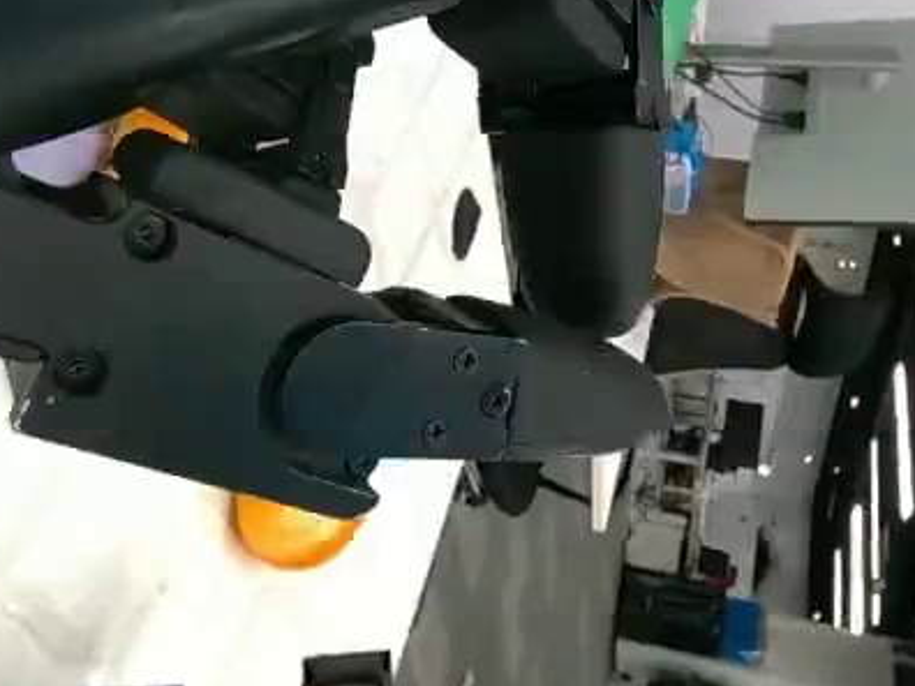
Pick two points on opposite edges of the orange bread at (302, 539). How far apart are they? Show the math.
Actual size: about 5.4 cm
Edges: (228, 525), (344, 547)
Apparent size = sqrt((344 - 228)^2 + (547 - 525)^2) = 118 px
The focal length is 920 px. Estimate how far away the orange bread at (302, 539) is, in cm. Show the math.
Depth = focal length * actual size / apparent size = 920 * 5.4 / 118 = 42.1 cm
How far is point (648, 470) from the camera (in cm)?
594.2
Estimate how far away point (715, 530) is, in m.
5.810
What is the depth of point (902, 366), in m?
5.582
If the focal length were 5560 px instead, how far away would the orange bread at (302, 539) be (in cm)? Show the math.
Depth = focal length * actual size / apparent size = 5560 * 5.4 / 118 = 254.4 cm
